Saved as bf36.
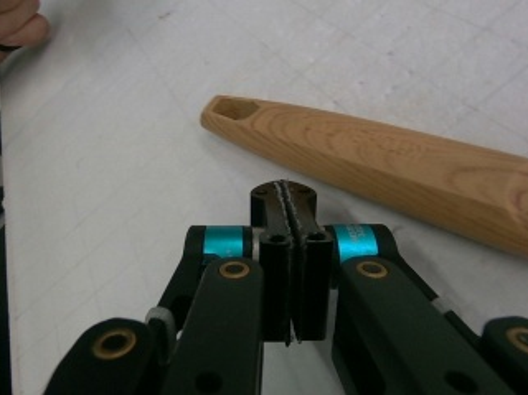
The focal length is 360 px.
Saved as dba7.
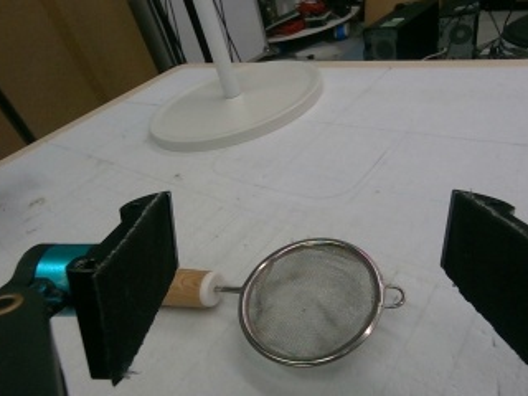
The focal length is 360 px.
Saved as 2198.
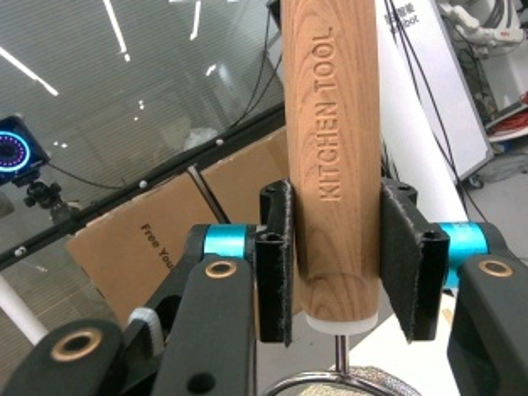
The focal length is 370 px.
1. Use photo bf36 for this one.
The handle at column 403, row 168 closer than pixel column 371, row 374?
nope
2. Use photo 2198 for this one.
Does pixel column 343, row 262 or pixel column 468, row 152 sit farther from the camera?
pixel column 468, row 152
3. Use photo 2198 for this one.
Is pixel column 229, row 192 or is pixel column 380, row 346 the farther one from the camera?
pixel column 229, row 192
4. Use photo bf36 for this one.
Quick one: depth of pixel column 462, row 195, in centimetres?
8.0
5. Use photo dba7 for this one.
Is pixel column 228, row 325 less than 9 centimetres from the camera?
nope
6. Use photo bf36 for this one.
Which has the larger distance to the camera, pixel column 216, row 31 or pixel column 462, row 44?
pixel column 216, row 31
